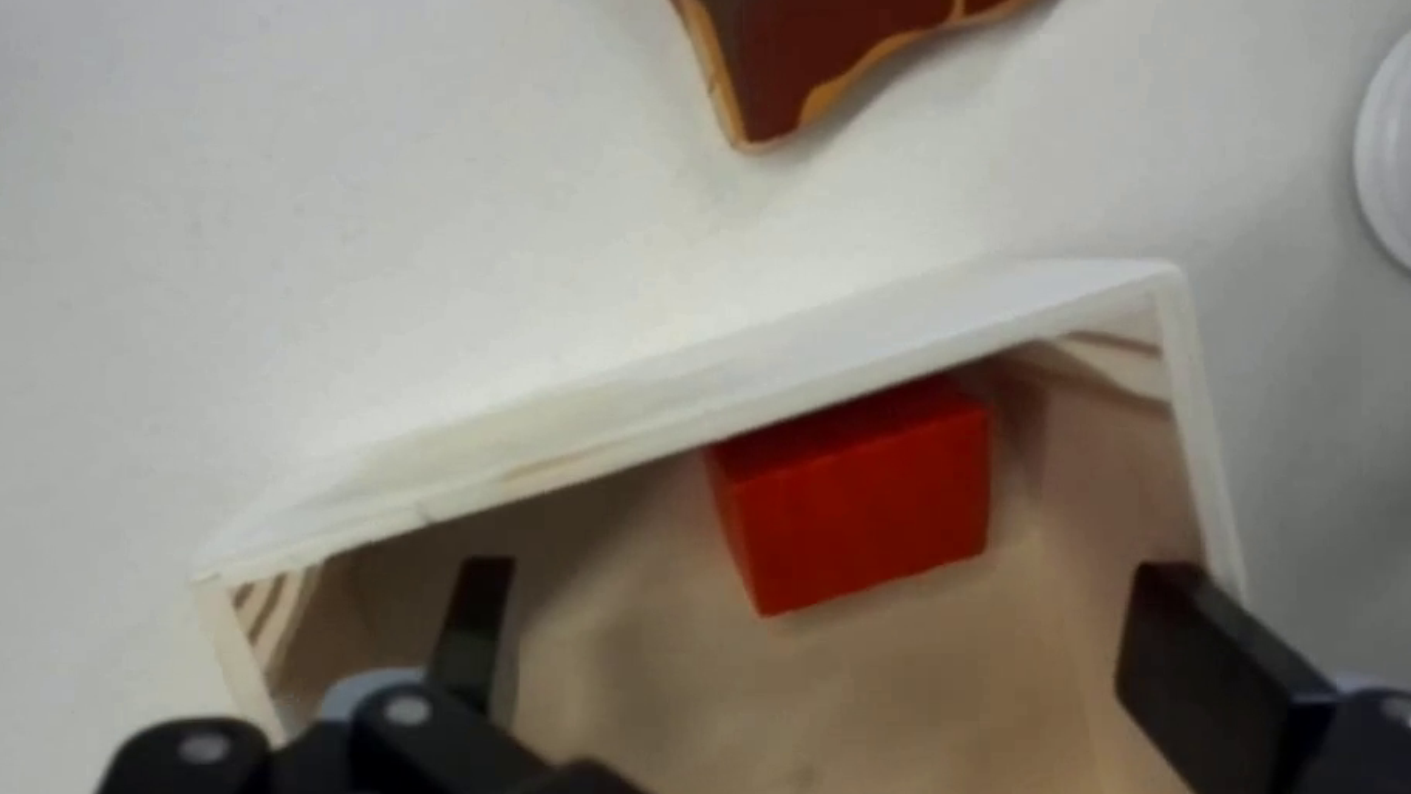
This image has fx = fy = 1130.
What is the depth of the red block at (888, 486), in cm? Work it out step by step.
True size ≈ 4.2 cm
Edges: (728, 537), (991, 455)
Size in pixels = sqrt((991 - 728)^2 + (537 - 455)^2) = 275 px
Depth = focal length * true size / size in pixels = 1130 * 4.2 / 275 = 17.3 cm
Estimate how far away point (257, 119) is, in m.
0.193
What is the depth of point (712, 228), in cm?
19.9
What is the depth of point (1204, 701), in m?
0.138
